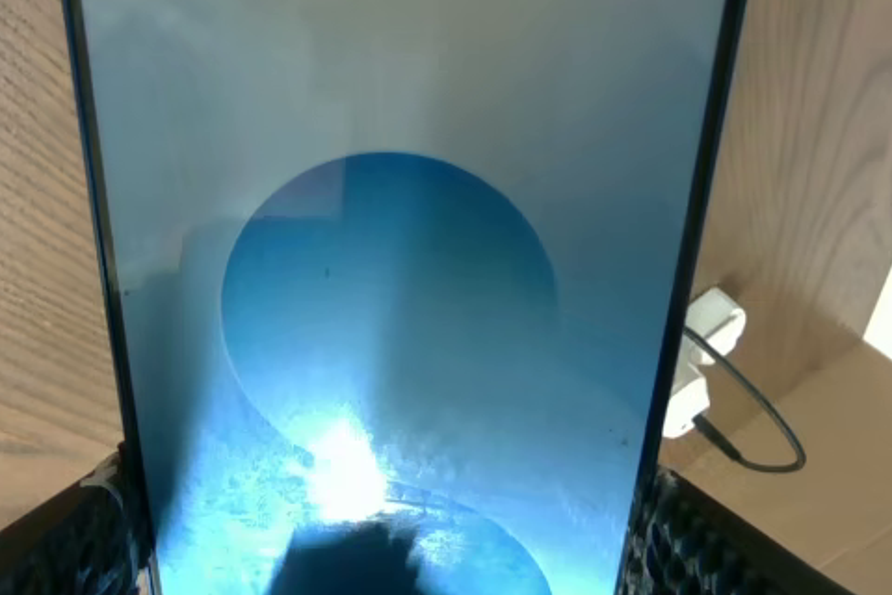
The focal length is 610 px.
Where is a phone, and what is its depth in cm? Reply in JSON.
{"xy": [400, 131], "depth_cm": 7.2}
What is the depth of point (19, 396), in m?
0.22
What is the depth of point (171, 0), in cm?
6.8
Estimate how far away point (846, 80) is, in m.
0.34
